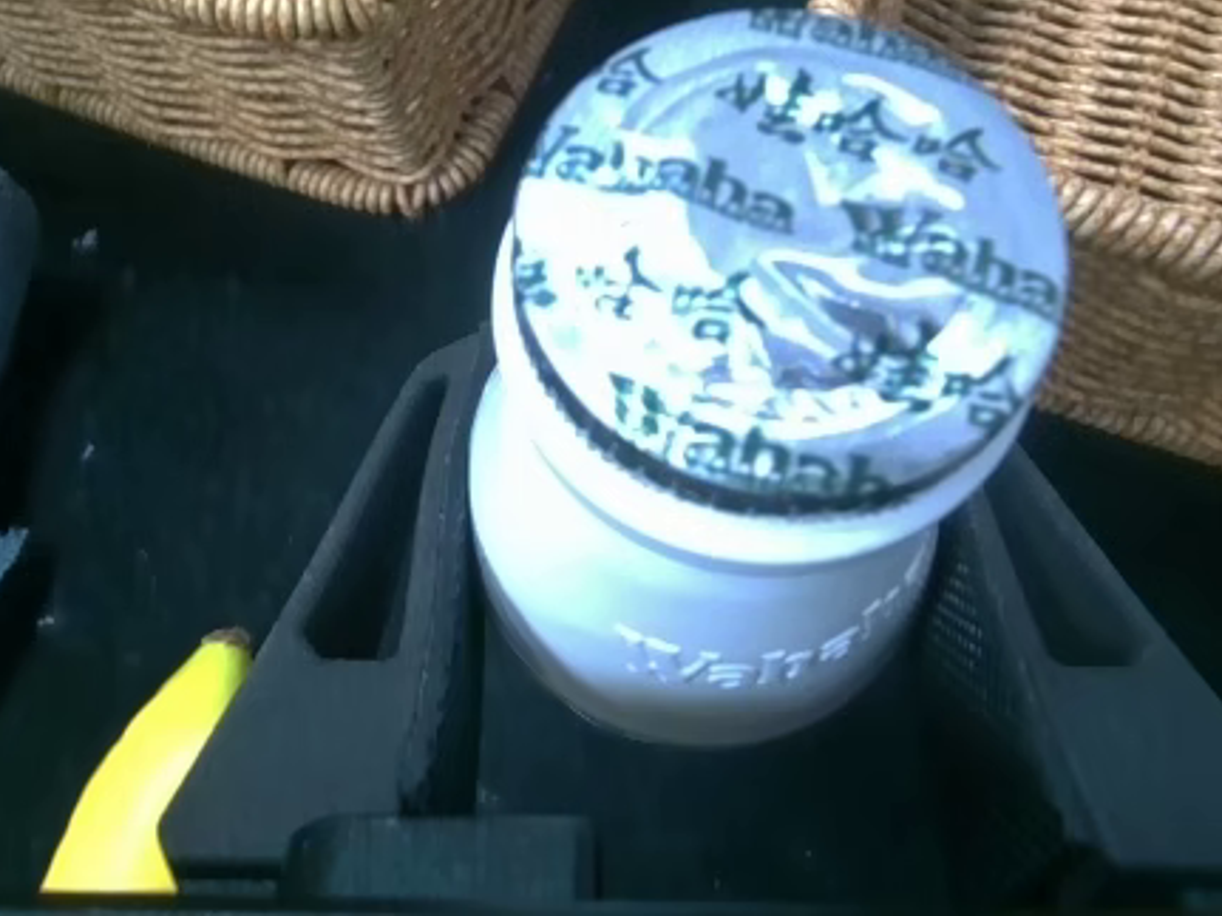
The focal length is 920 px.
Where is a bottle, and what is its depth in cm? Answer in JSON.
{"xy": [781, 265], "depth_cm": 6.2}
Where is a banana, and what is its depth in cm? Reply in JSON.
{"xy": [106, 855], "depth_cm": 14.7}
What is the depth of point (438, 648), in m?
0.079
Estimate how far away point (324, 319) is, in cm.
20.3
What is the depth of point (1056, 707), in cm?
7.4
